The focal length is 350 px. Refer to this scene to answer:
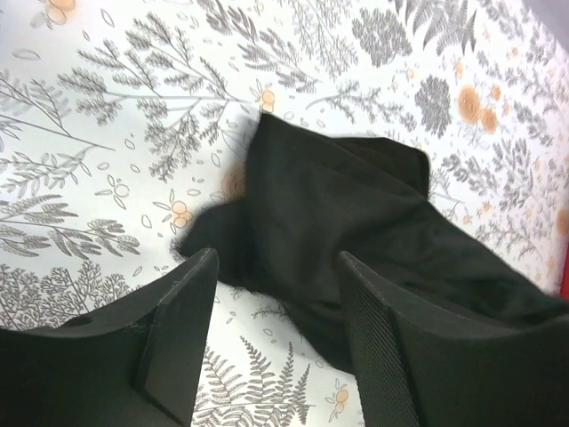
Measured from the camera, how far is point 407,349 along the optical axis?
0.068 metres

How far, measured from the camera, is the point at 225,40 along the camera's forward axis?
24.6cm

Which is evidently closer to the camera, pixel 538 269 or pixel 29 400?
pixel 29 400

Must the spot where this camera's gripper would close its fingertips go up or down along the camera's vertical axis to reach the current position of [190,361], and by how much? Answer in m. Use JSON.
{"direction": "down", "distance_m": 0.028}

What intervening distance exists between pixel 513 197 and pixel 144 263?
1.432 feet

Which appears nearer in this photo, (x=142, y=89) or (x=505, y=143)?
(x=142, y=89)

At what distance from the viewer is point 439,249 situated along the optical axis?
0.307 m

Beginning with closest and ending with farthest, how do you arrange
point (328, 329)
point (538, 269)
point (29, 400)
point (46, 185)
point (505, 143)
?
1. point (29, 400)
2. point (46, 185)
3. point (328, 329)
4. point (505, 143)
5. point (538, 269)

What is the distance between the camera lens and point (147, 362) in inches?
2.93

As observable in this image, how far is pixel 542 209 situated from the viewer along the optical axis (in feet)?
1.532

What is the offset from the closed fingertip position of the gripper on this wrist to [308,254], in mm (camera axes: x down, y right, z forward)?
(9, 24, 100)

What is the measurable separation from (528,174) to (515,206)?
53 mm

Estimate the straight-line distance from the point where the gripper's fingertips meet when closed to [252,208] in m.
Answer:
0.098

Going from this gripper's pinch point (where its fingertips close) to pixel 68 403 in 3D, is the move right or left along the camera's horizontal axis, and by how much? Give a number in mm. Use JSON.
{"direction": "left", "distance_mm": 31}

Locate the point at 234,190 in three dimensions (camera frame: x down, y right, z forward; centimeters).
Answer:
(-1.9, -3.1, 25.1)

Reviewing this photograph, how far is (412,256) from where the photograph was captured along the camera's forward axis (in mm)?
301

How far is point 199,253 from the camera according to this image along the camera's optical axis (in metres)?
0.138

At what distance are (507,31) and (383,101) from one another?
0.239 metres

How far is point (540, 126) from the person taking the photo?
0.461m

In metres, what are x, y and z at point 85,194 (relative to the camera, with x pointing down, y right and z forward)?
(-0.013, -0.113, 0.205)

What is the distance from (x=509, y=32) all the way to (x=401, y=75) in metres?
0.211

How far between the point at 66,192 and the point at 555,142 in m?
0.590

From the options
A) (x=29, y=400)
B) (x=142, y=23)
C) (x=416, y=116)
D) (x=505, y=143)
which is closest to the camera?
(x=29, y=400)

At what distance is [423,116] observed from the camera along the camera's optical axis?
13.70 inches

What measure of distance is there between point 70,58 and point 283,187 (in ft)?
0.496

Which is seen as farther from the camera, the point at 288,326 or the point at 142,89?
the point at 288,326

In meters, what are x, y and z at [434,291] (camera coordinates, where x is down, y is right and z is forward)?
(0.065, 0.136, 0.301)
